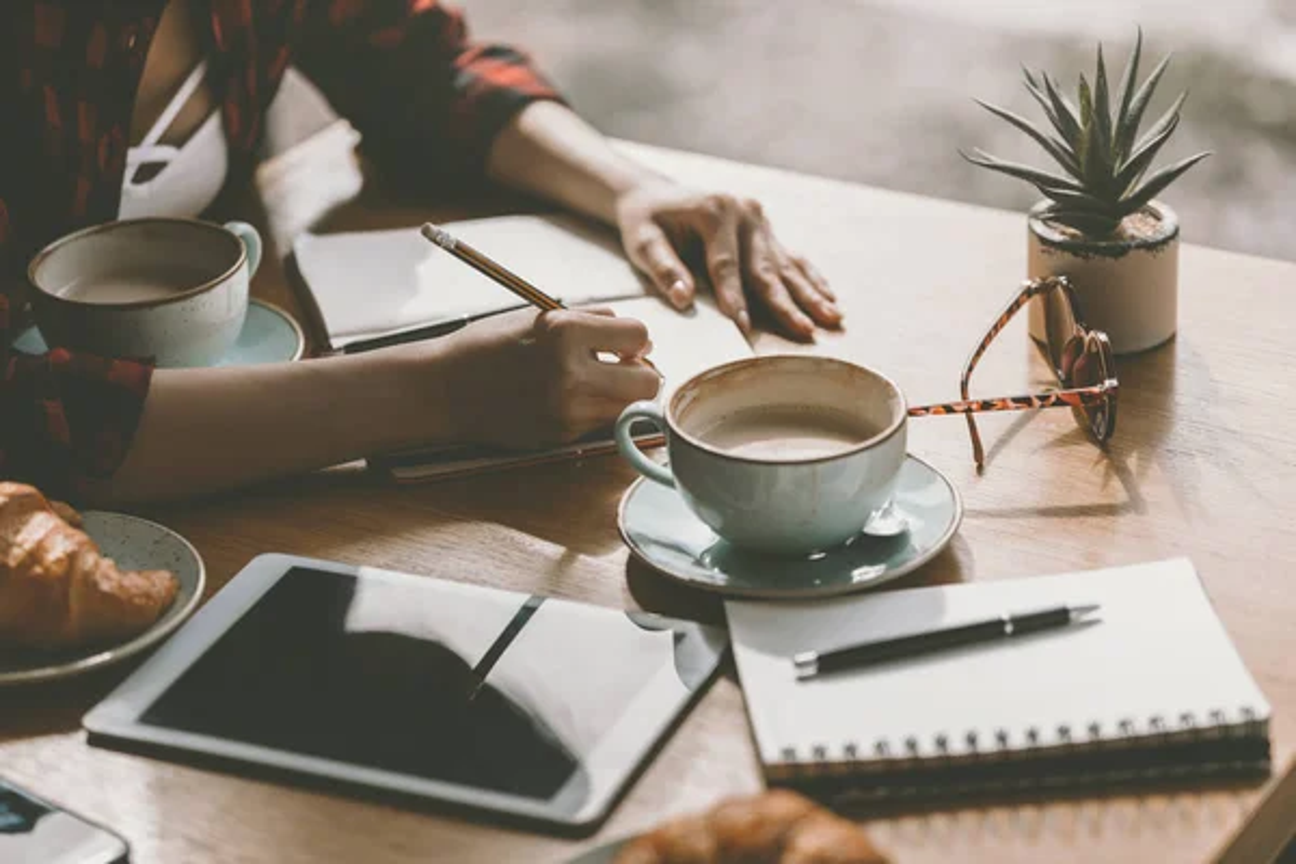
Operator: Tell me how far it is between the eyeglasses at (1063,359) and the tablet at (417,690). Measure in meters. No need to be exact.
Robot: 0.39 m
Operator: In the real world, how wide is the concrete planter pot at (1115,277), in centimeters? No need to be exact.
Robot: 8 cm
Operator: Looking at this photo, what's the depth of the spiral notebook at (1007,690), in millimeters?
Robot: 941 mm
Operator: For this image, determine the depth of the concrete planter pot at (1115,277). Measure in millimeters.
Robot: 1201 mm
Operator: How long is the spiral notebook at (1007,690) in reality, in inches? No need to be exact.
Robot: 8 in
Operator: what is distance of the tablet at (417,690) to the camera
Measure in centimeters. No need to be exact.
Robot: 98 cm
